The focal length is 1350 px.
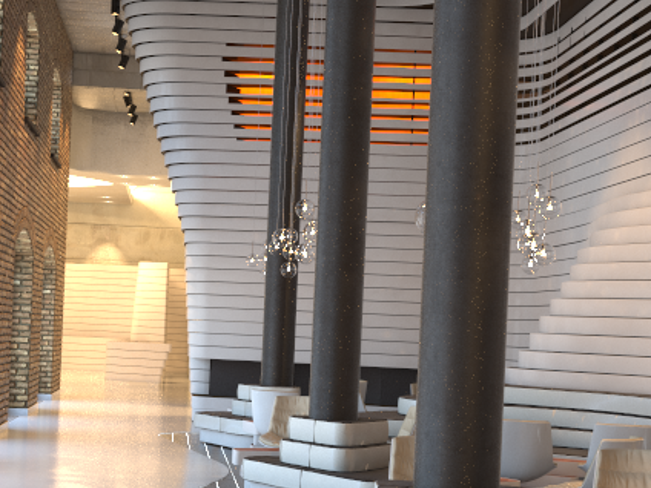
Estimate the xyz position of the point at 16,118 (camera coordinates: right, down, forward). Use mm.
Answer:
(-3698, -1485, 16301)

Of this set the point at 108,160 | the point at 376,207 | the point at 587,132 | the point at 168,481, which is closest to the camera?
the point at 168,481

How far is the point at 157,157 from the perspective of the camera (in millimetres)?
30985

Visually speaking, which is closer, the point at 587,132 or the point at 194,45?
the point at 587,132

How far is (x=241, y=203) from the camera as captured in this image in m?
18.7

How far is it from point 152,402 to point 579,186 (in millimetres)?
9849

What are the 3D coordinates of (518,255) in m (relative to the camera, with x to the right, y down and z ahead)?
(2.54, 0.16, 17.90)

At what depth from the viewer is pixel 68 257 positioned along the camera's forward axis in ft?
127

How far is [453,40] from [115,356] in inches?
1025

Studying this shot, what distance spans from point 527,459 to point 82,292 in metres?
27.7

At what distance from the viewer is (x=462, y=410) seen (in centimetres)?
565

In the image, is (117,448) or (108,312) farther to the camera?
(108,312)

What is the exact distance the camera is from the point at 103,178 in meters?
32.2

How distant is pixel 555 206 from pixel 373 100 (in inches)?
355

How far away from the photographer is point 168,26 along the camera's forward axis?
1866 cm

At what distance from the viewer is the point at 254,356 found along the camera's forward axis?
1869cm

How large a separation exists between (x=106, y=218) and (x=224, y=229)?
20.8 metres

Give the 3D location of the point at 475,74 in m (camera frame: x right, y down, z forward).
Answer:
(0.63, -0.71, 5.74)

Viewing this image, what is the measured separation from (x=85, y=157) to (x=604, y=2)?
57.0 feet

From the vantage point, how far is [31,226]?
1835cm

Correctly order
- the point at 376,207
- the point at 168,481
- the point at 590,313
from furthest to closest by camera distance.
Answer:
the point at 376,207
the point at 590,313
the point at 168,481

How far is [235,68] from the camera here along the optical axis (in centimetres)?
1865

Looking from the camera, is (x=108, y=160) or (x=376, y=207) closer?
(x=376, y=207)
